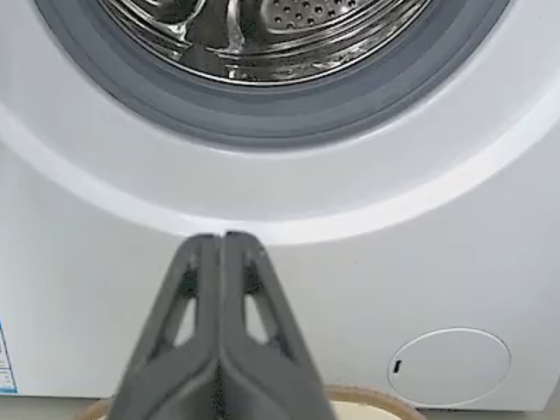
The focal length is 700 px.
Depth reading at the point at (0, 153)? 50.4cm
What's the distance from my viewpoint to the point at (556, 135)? 51.3cm
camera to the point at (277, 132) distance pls 52.6cm
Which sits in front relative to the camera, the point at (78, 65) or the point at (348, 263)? the point at (78, 65)
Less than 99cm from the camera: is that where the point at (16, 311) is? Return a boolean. true
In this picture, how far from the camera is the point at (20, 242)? 55.4cm
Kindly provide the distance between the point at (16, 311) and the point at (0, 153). 16.5cm
